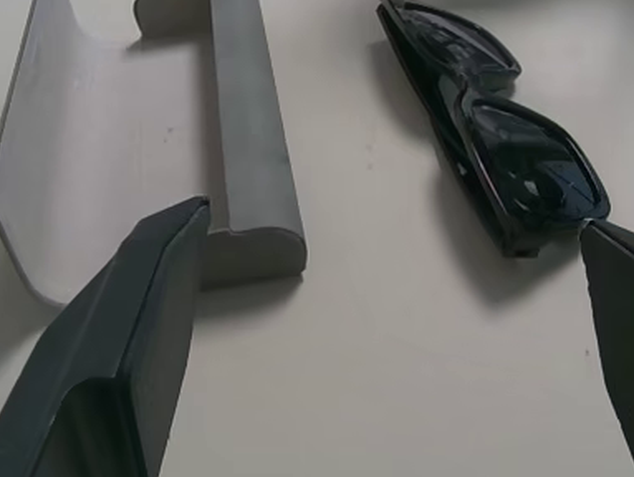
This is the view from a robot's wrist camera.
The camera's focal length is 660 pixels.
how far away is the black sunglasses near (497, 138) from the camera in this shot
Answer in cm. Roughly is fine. 23cm
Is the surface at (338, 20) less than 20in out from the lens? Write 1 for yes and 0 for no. 1
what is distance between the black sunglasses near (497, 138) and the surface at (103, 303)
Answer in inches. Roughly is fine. 7in
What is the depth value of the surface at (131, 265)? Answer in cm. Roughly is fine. 10cm
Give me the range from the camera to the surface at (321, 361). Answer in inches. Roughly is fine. 8in
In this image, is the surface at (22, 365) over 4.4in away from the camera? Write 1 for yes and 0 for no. 1
